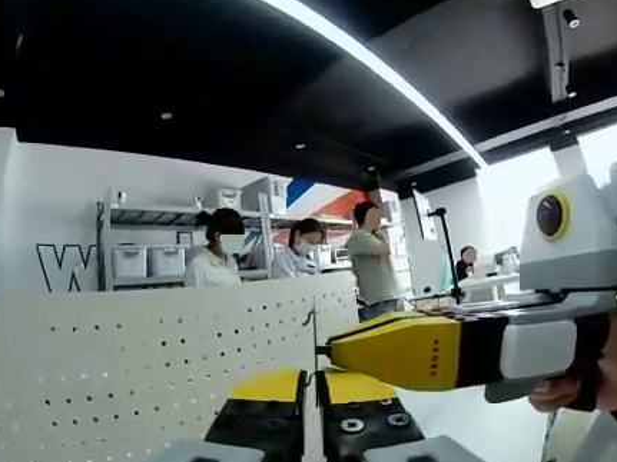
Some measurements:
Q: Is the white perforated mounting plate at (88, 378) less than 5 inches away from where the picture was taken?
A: No.
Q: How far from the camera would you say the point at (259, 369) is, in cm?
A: 38.4
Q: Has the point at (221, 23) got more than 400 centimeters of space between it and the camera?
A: No.
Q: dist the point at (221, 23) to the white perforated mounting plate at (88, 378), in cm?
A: 236.4
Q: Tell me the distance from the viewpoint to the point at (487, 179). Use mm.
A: 5027
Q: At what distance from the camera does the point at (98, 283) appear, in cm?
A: 213.5
